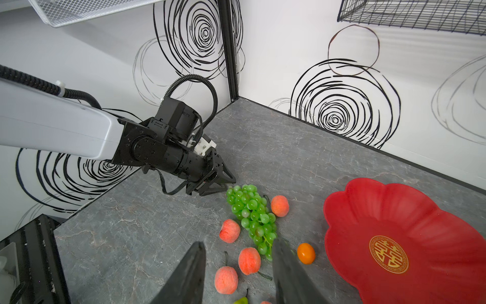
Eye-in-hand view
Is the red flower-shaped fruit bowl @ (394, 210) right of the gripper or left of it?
Relative to the gripper, the red flower-shaped fruit bowl @ (394, 210) is on the right.
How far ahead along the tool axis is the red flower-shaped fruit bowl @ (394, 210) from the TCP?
Moving straight along its axis, the tool tip reaches the level of the red flower-shaped fruit bowl @ (394, 210) after 0.201 m.
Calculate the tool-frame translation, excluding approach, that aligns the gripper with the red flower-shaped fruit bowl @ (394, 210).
To line the gripper up with the red flower-shaped fruit bowl @ (394, 210) in its own frame, it should move 0.333 m to the right and 0.178 m down.
